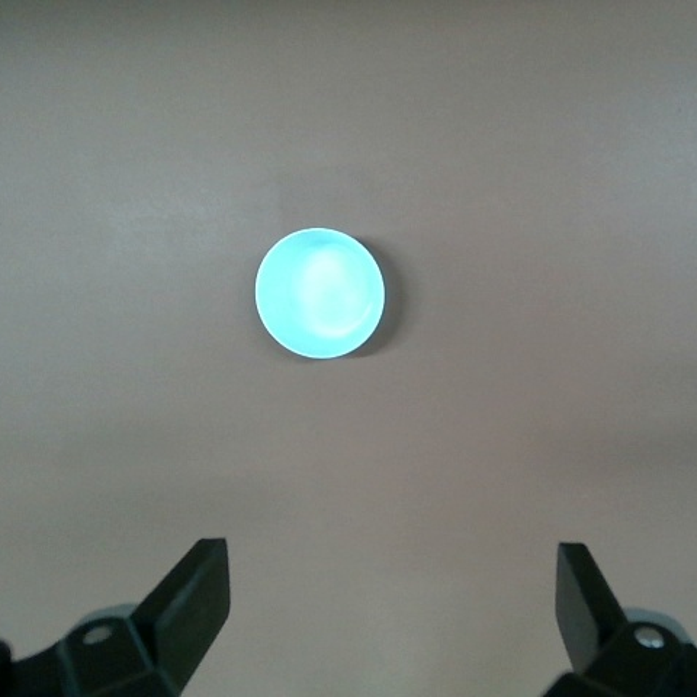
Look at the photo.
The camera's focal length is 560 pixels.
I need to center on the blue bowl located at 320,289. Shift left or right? left
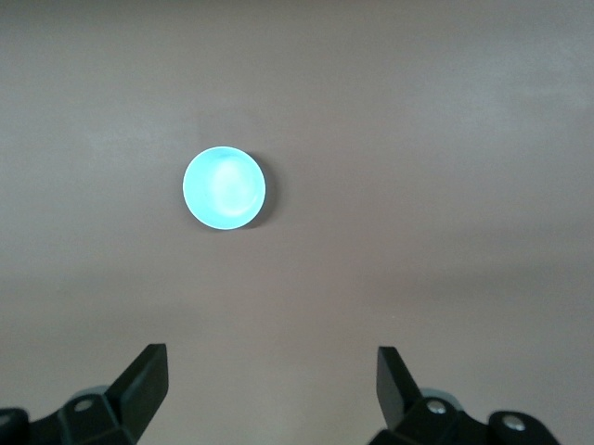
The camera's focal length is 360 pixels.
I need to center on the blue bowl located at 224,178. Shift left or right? left
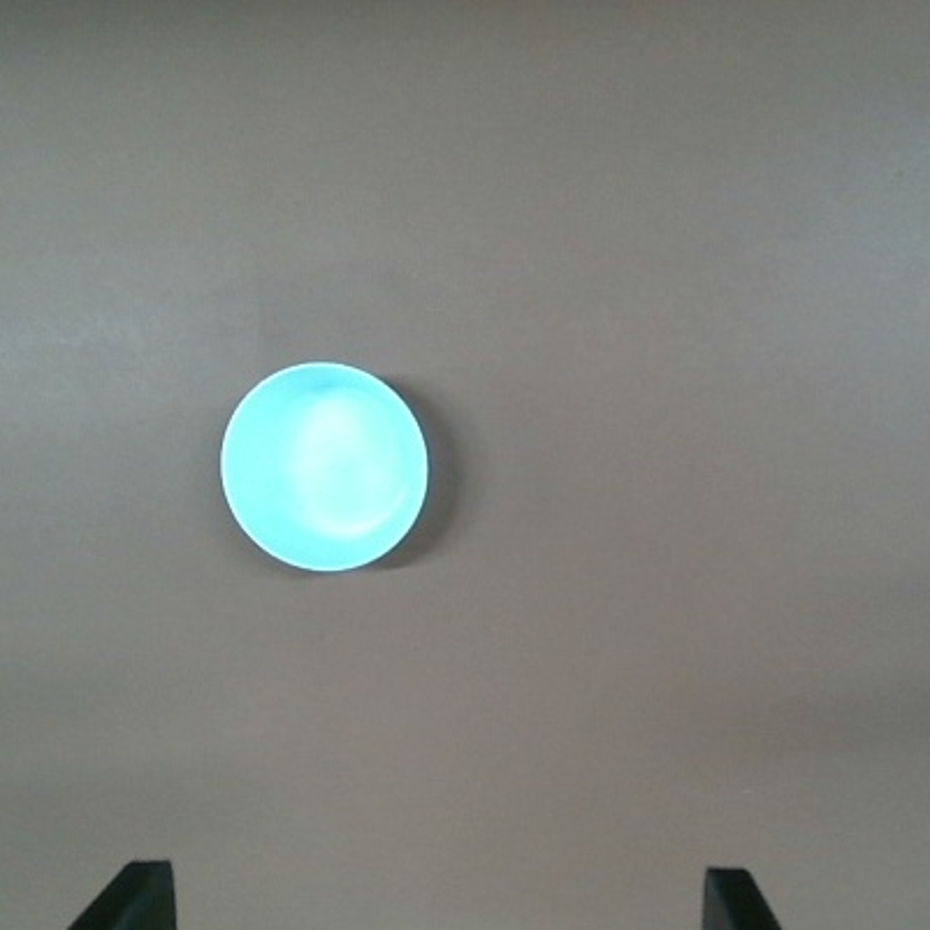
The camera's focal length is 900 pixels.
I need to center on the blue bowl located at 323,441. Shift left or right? left
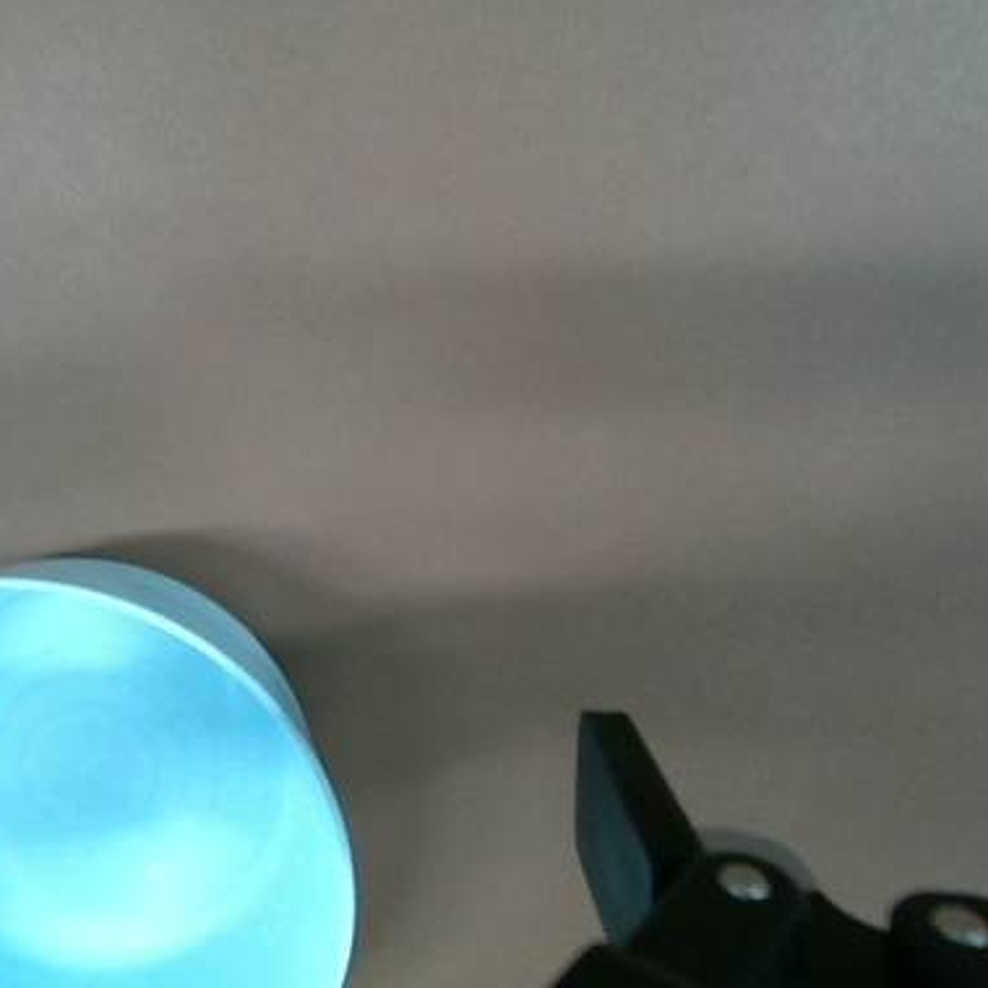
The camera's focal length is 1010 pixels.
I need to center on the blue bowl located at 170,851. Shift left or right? left
